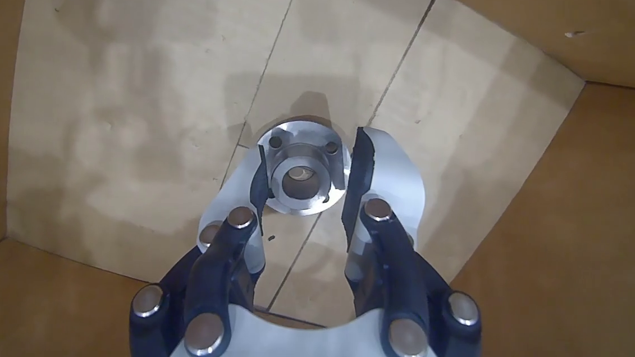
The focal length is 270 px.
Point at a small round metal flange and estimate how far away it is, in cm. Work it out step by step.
Position in the image: (323, 157)
Endpoints: (298, 119), (313, 213)
Apparent size = √((313 − 298)² + (213 − 119)²) = 95 px
Actual size ≈ 4.8 cm
Depth = focal length × actual size / apparent size = 270 × 4.8 / 95 = 13.6 cm
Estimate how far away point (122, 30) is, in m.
0.121
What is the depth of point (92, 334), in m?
0.132
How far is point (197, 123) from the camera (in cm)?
13.8
